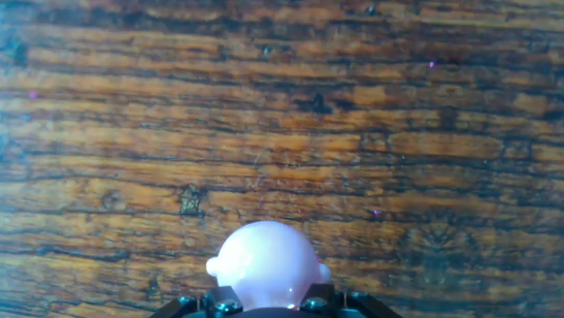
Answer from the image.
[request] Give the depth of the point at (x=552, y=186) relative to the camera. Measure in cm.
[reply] 36.1 centimeters
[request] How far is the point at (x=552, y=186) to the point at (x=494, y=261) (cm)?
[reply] 7.3 centimeters
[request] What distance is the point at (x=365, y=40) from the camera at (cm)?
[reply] 35.5 centimeters
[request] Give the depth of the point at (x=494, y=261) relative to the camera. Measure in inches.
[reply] 14.4 inches
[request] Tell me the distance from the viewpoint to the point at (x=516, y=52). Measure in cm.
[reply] 35.4 centimeters
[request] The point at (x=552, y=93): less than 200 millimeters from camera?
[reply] nope
